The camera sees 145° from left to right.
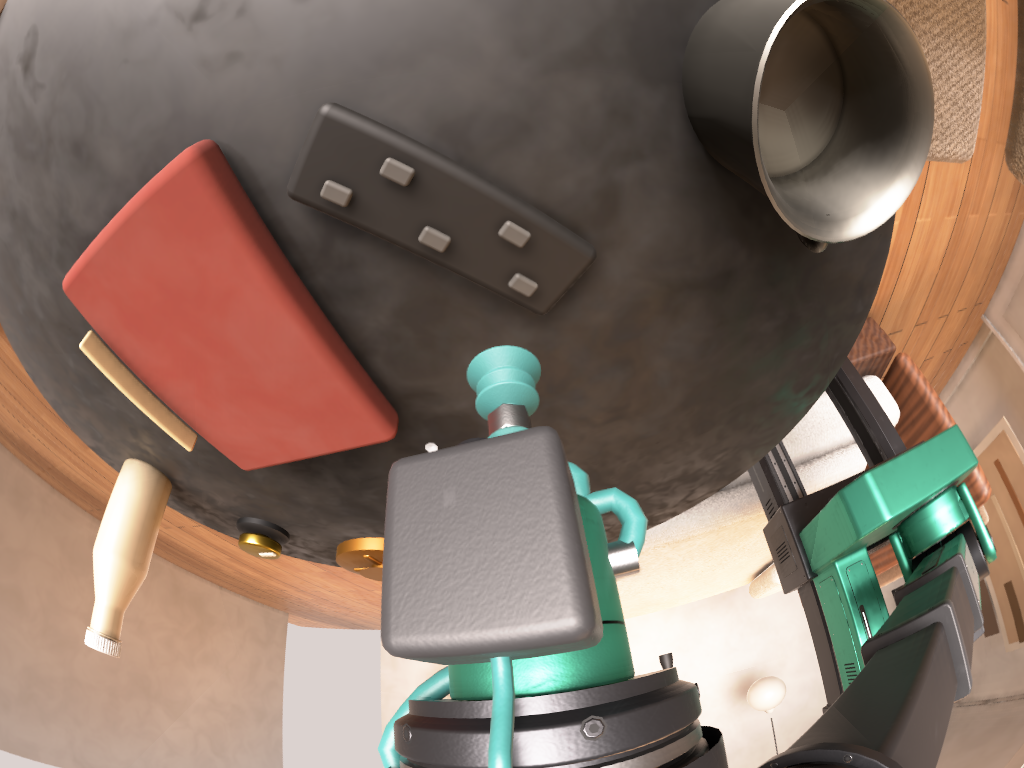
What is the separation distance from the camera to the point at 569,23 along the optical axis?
0.12 m

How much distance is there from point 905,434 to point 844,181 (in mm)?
1932

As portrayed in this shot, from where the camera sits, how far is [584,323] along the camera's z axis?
23.7 centimetres

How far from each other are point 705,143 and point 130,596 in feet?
1.94

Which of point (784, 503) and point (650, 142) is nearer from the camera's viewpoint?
point (650, 142)

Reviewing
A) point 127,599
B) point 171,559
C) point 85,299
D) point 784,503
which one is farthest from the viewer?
point 171,559

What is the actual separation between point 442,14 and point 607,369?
0.23 metres

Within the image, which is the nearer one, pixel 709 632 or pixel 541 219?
pixel 541 219

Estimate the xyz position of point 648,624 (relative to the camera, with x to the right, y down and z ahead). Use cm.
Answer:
(152.2, 268.1, 377.7)

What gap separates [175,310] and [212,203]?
0.07 metres

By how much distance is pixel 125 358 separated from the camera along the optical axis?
0.595 feet

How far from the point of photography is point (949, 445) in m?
0.39

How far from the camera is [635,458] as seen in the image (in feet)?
1.19

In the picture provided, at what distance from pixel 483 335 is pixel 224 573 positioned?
4997 mm

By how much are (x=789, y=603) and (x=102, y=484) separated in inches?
265.46

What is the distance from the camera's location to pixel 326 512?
0.40m

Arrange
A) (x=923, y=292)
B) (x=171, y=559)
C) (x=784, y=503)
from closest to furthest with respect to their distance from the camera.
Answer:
(x=784, y=503), (x=923, y=292), (x=171, y=559)

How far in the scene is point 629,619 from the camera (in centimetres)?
387.9

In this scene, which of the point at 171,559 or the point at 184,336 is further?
the point at 171,559

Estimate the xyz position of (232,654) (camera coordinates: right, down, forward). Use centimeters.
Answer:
(-371.7, 359.7, 359.9)

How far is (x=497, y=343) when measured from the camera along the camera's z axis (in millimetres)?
244

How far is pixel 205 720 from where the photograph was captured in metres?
2.64

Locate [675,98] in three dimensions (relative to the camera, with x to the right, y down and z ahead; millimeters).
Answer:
(74, -129, 140)
